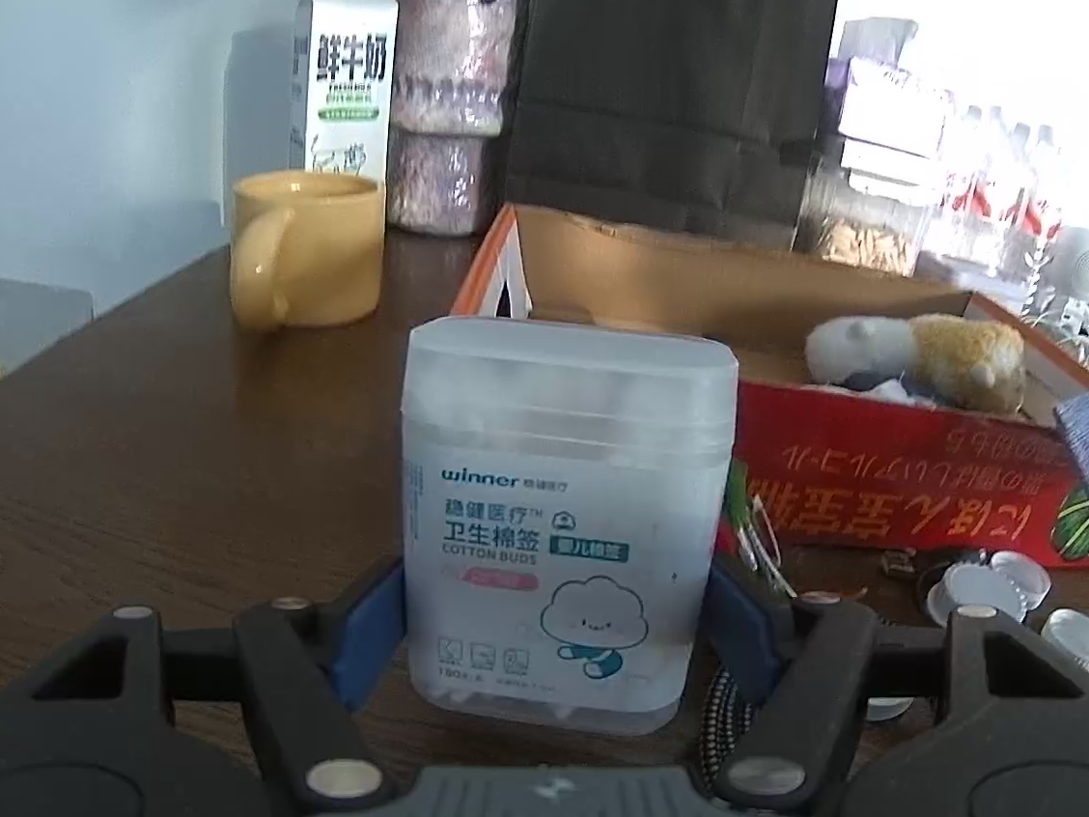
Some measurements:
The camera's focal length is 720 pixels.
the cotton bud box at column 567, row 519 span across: 5.3 cm.
